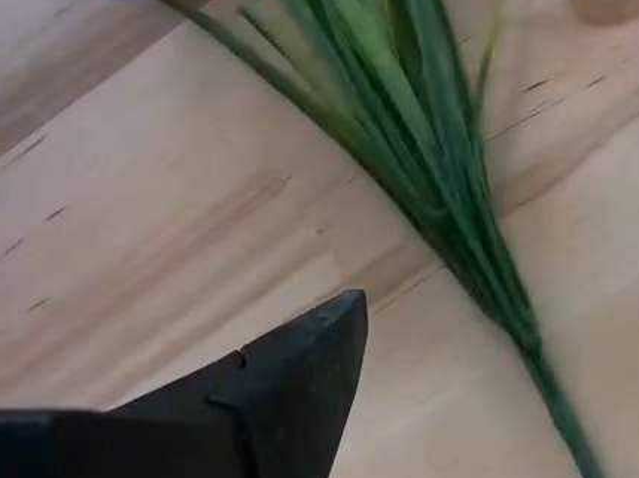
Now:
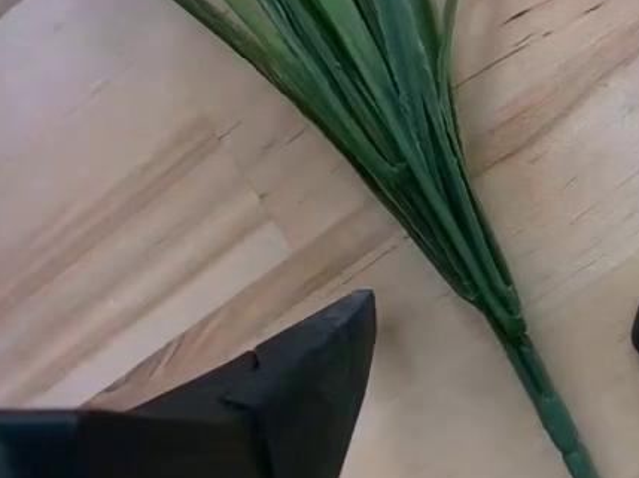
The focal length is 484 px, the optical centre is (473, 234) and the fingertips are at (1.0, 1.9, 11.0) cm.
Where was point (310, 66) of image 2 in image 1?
[369, 131]
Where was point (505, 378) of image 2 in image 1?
[522, 387]
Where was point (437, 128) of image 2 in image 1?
[471, 180]
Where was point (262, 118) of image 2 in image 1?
[322, 167]
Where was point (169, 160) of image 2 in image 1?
[241, 199]
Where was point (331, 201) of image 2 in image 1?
[378, 237]
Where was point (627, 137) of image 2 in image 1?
[627, 186]
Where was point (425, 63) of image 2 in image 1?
[462, 127]
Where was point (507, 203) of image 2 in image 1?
[528, 239]
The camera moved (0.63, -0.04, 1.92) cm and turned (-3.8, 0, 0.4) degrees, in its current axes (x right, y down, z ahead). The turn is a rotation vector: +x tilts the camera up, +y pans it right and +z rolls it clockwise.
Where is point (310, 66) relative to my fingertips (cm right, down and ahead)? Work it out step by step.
Match in image 1: (369, 131)
Lens distortion: small
Corrected for the turn = (369, 131) rotated by (3.8, 0, -0.4) degrees = (366, 98)
Shift in x = 366 - 310 = 56 px
Pixels from centre = 366 - 473 = -107 px
Depth = (focal length × move right - pixels from centre × move ahead) / shift = (484 × 0.63 - (-107) × 1.92) / 56 = (304.92 - (-205.44)) / 56 = 510.36 / 56 = 9.1 cm
Right of the camera = (x - centre x) × depth / focal length = (310 - 473) × 9.1 / 484 = -3.1 cm
Down from the camera = (y - centre y) × depth / focal length = (66 - 234) × 9.1 / 484 = -3.2 cm
Offset = (right, down, depth) - fingertips = (-3.1, -3.2, 9.1) - (1.0, 1.9, 11.0) = (-4.1, -5.1, -1.9) cm
Between the fingers? no
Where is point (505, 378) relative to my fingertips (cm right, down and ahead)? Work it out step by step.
Match in image 1: (522, 387)
Lens distortion: small
Corrected for the turn = (522, 387) rotated by (3.8, 0, -0.4) degrees = (522, 352)
Shift in y = 352 - 378 = -26 px
Pixels from centre = 352 - 234 = 118 px
Depth = (focal length × move down - pixels from centre × move ahead) / shift = (484 × (-0.04) - 118 × 1.92) / (-26) = (-19.36 - 226.56) / (-26) = -245.92 / (-26) = 9.5 cm
Right of the camera = (x - centre x) × depth / focal length = (505 - 473) × 9.5 / 484 = 0.6 cm
Down from the camera = (y - centre y) × depth / focal length = (378 - 234) × 9.5 / 484 = 2.8 cm
Offset = (right, down, depth) - fingertips = (0.6, 2.8, 9.5) - (1.0, 1.9, 11.0) = (-0.4, 0.9, -1.5) cm
Between the fingers? yes
